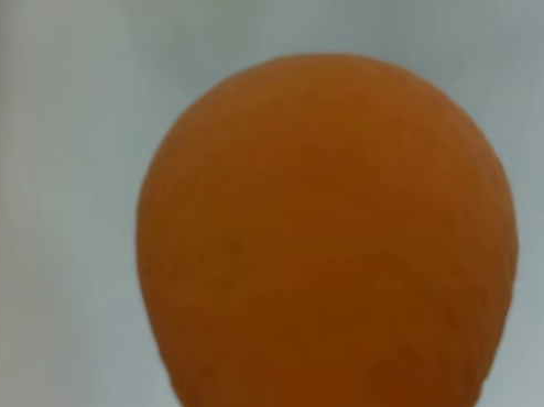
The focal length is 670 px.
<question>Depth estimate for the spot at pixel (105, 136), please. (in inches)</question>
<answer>About 11.8 inches from the camera.</answer>
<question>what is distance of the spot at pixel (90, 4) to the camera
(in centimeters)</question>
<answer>Looks like 29.3 centimeters.</answer>
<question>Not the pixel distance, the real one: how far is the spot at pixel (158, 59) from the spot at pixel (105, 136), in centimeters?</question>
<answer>Best guess: 4.1 centimeters.</answer>
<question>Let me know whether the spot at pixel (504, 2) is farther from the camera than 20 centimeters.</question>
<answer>Yes.</answer>
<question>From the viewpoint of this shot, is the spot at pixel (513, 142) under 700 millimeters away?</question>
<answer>Yes.</answer>
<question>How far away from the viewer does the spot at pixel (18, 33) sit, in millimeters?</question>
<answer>I'd say 296 millimeters.</answer>
